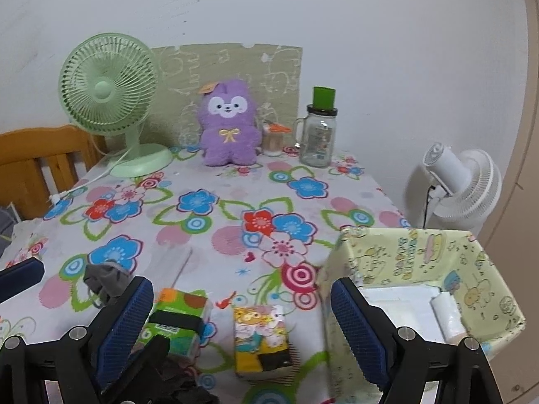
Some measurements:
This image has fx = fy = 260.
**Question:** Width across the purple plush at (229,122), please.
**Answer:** 12.9 cm

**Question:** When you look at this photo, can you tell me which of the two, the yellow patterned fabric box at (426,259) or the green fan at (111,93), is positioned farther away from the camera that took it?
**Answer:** The green fan

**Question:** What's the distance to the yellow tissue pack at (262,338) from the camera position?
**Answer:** 21.8 cm

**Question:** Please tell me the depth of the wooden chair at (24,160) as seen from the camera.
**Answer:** 63.8 cm

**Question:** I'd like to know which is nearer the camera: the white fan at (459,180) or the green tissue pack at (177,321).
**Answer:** The green tissue pack

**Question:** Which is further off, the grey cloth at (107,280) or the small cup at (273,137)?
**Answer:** The small cup

